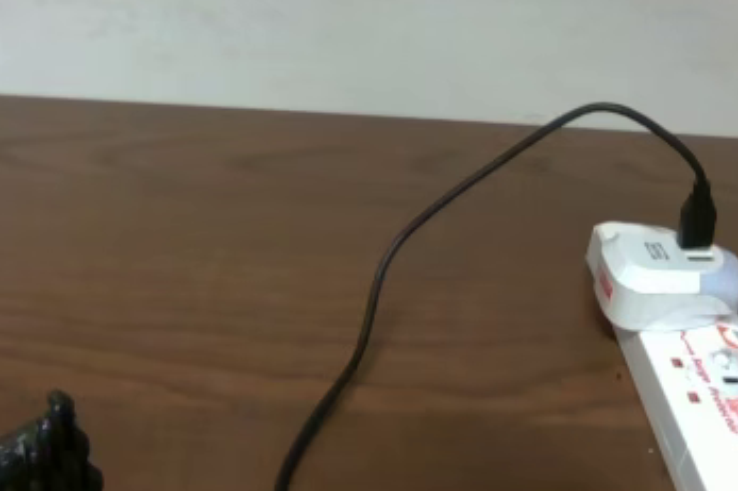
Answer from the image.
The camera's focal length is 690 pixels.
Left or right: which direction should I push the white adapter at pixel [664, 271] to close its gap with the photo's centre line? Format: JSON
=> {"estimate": "left"}
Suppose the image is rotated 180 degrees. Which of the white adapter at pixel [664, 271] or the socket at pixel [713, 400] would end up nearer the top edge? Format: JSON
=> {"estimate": "the socket"}
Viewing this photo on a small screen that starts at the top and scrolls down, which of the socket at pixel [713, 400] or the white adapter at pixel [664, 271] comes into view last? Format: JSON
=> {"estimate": "the socket"}
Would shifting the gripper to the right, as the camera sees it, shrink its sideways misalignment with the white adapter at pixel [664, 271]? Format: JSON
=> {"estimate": "yes"}
